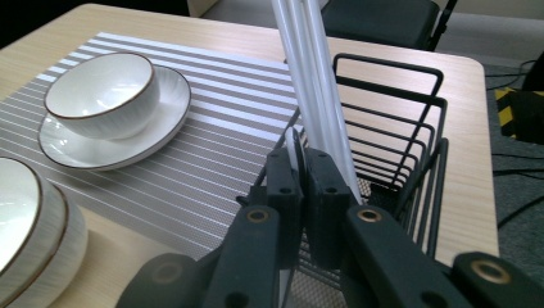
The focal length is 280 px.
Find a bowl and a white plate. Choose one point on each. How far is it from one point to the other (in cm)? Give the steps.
Bowl: at (103, 96), depth: about 33.4 cm
White plate: at (78, 152), depth: about 32.9 cm
Gap in the image plane: about 7.2 cm
Depth gap = 33.4 - 32.9 = 0.5 cm
Straight-line distance = sqrt(gap in the image plane^2 + depth gap^2) = sqrt(7.2^2 + 0.5^2) = 7.2 cm
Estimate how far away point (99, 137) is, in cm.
30.0
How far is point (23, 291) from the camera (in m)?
0.180
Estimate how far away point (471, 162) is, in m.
0.293
